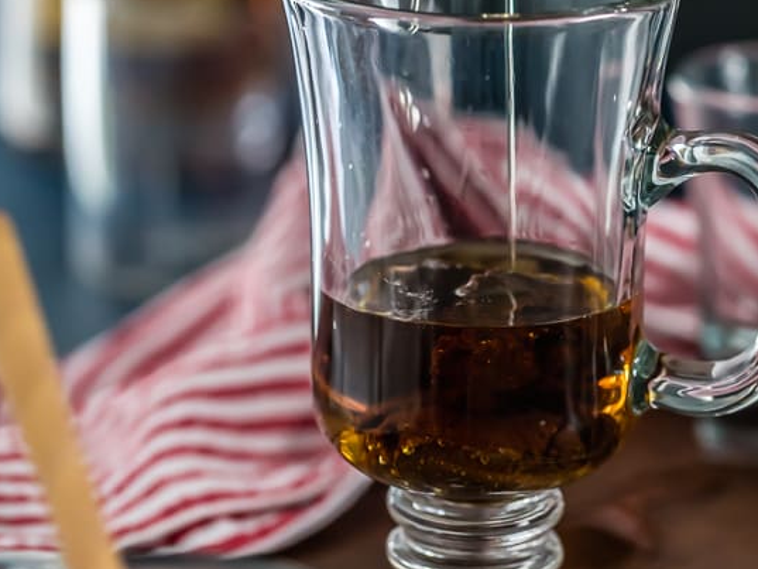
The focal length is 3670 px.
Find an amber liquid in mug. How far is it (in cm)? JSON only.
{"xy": [476, 367], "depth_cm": 66.9}
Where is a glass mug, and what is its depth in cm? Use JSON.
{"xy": [500, 291], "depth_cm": 68.0}
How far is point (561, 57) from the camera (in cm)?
67.4
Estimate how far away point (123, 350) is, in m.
0.863
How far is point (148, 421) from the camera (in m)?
0.793
